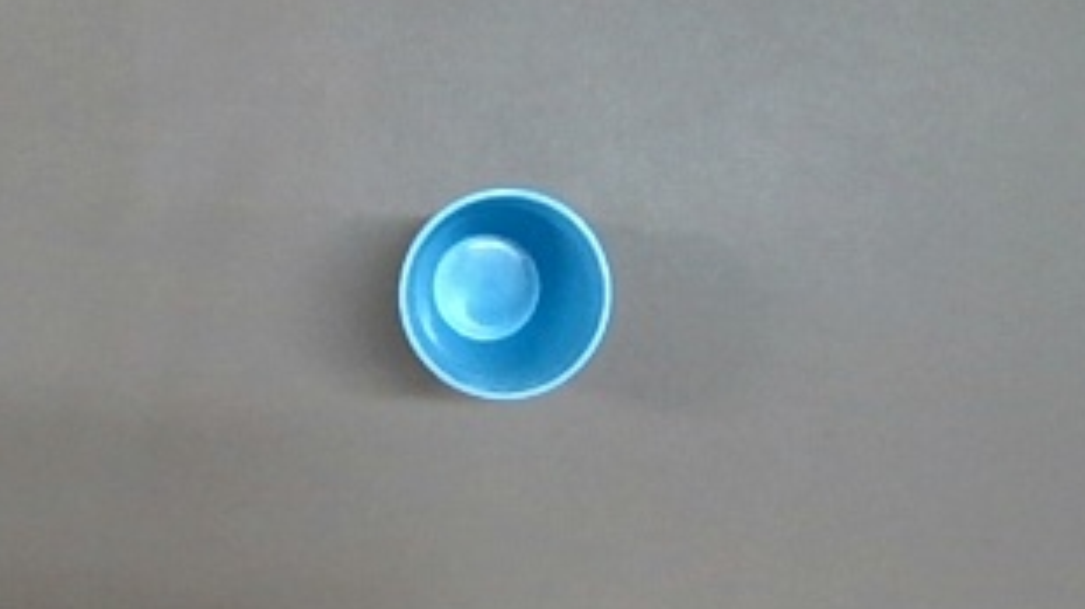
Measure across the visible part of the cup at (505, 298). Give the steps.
Physical size ≈ 8.5 cm
Edges: (505, 190), (505, 397)
Size in pixels = 397 - 190 = 207 px
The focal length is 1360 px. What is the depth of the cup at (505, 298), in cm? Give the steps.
Depth = focal length × physical size / size in pixels = 1360 × 8.5 / 207 = 55.8 cm
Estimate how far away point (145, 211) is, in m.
0.60
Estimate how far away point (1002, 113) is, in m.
0.59
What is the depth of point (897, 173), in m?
0.60
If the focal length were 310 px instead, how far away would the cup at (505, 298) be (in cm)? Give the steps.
Depth = focal length × physical size / size in pixels = 310 × 8.5 / 207 = 12.7 cm
